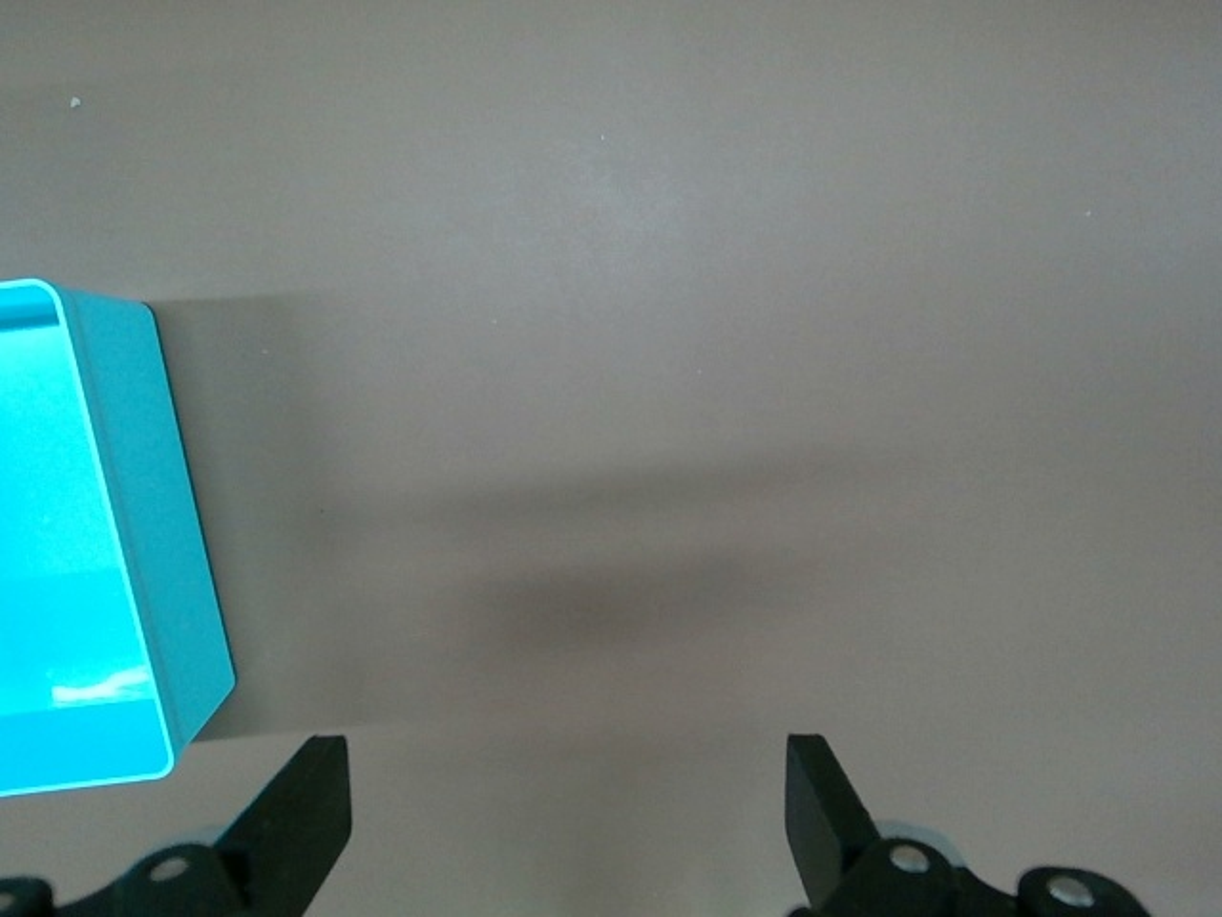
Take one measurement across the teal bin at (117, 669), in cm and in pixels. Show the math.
Actual span ~ 32.0 cm
Edges: (117, 300), (117, 782)
Apparent span = 782 - 300 = 482 px
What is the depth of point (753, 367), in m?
0.532
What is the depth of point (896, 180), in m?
0.506
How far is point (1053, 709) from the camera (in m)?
0.585
